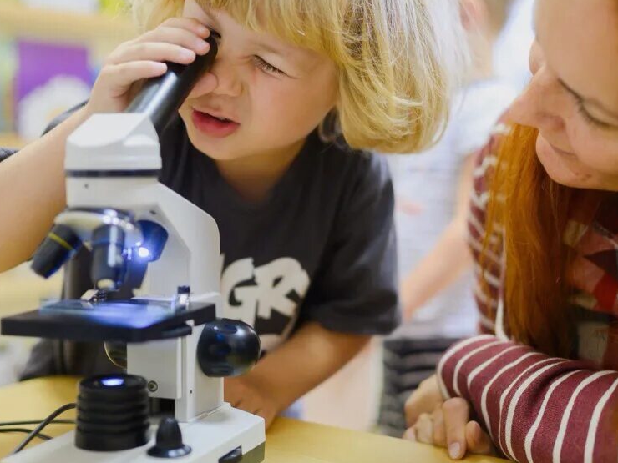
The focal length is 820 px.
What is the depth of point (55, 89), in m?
2.361
